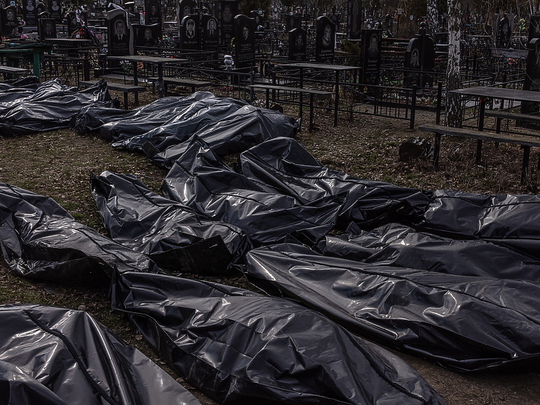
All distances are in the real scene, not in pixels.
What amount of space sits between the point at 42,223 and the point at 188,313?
2487mm

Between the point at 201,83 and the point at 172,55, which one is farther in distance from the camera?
the point at 172,55

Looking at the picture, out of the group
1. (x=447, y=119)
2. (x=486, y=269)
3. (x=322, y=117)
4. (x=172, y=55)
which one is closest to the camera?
(x=486, y=269)

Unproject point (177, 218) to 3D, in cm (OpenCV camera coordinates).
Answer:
(-93, 16, 601)

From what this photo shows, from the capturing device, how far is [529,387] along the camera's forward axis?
402cm

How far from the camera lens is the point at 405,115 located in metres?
13.4

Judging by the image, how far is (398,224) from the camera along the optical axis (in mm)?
5930

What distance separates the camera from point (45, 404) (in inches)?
110

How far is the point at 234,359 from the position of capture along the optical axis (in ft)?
12.1

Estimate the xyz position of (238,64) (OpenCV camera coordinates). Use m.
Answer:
(-0.88, -3.82, 16.55)

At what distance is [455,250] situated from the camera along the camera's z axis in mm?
5223

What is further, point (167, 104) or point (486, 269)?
point (167, 104)

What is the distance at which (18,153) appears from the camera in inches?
389

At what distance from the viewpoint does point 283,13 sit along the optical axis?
1567 inches

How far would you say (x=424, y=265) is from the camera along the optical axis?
17.1ft

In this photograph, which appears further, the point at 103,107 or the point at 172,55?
the point at 172,55

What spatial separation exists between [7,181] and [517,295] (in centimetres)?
678

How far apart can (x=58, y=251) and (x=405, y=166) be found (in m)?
5.55

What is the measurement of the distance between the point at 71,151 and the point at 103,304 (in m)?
5.77

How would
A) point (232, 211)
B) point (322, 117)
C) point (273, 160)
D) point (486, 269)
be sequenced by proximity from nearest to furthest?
point (486, 269), point (232, 211), point (273, 160), point (322, 117)

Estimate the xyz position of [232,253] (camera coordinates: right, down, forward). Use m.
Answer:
(-0.34, 0.47, 5.54)

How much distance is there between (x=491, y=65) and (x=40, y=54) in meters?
13.4

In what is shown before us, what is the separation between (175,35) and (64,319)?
2467 centimetres
